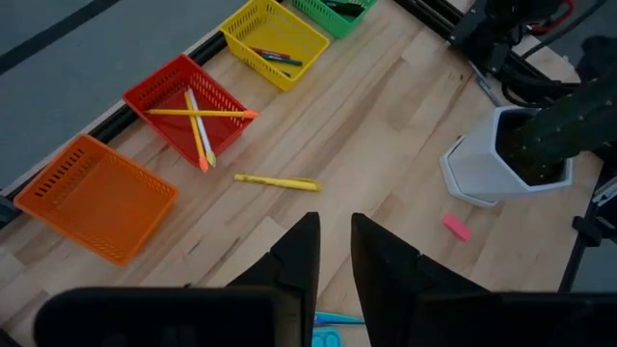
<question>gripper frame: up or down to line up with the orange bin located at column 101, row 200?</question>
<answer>You'd move down.</answer>
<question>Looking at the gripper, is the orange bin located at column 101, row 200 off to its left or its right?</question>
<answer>Pretty sure it's left.</answer>
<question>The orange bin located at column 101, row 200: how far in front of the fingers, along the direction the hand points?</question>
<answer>Approx. 296 millimeters.</answer>
